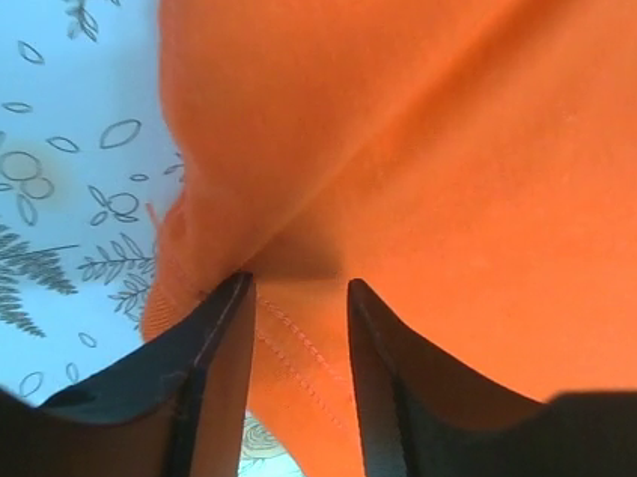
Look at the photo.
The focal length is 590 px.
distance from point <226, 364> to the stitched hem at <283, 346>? about 6.8 centimetres
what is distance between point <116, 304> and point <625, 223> about 14.3 centimetres
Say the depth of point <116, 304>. about 16.1 centimetres
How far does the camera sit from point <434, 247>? about 16.0 centimetres
